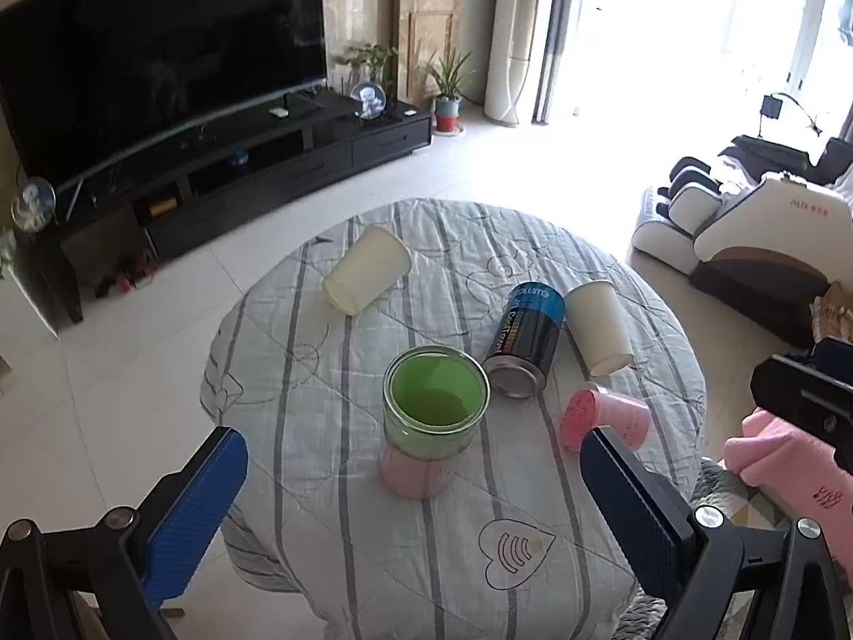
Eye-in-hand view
Drawing a vertical divider line midway between the white cup and the dark TV, which side of it is the dark TV on, left or right?
A. right
B. left
B.
Does `assert z(the white cup) <= z(the dark TV)` pass, with z the distance along the camera's optical axis?
A. no
B. yes
B.
Scanning this photo from top to bottom, which do you reach first, the white cup or the dark TV?
A. the dark TV
B. the white cup
A.
After a horizontal flip of the picture, which one should I tell a viewer is the rightmost, the white cup or the dark TV?
A. the white cup
B. the dark TV
B.
If the arm drove the camera straight at either of the dark TV or the white cup at the same speed, which would leave less time to stop before impact?
A. the dark TV
B. the white cup
B.
